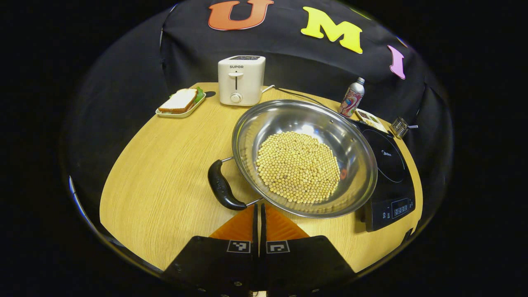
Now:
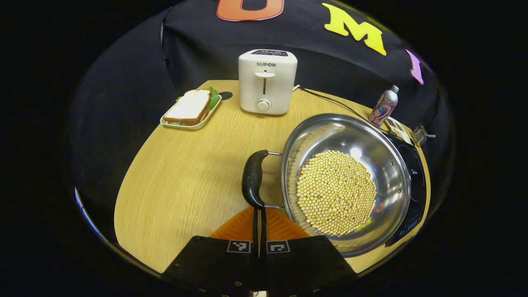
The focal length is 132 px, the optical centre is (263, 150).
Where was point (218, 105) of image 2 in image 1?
[202, 100]
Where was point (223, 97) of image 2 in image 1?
[208, 95]
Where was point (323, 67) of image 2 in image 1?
[297, 69]
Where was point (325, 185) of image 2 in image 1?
[281, 156]
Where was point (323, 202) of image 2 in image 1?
[279, 169]
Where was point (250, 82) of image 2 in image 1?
[226, 81]
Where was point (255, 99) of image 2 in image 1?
[230, 94]
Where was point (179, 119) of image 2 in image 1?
[170, 109]
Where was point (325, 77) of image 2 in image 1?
[300, 78]
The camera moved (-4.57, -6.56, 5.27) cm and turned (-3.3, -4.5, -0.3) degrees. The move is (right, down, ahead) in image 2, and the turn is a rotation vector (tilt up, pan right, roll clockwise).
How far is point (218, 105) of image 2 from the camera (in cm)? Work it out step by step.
In image 1: (202, 100)
Lens distortion: too large to triangulate
Depth ≈ 28.8 cm
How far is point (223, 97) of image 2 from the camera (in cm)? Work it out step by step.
In image 1: (208, 95)
Lens distortion: too large to triangulate
Depth ≈ 32.5 cm
